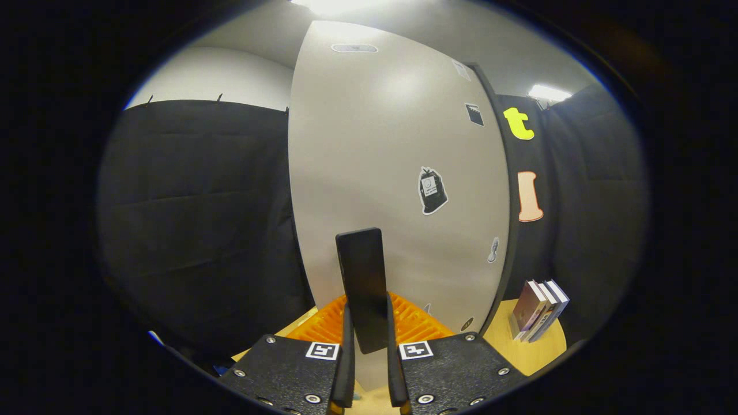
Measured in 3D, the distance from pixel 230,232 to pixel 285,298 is fifty-seven centimetres.
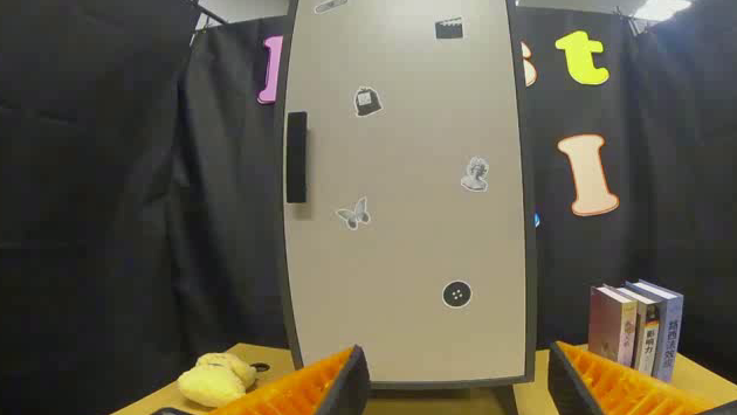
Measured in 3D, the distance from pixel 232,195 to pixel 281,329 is fifty-three centimetres.
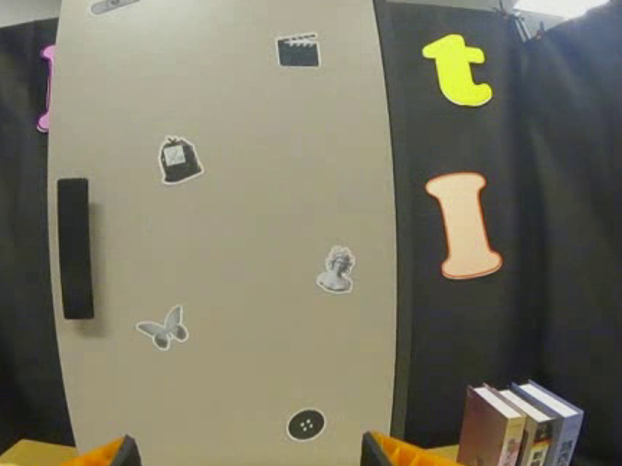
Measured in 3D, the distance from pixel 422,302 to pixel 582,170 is fifty-nine centimetres.
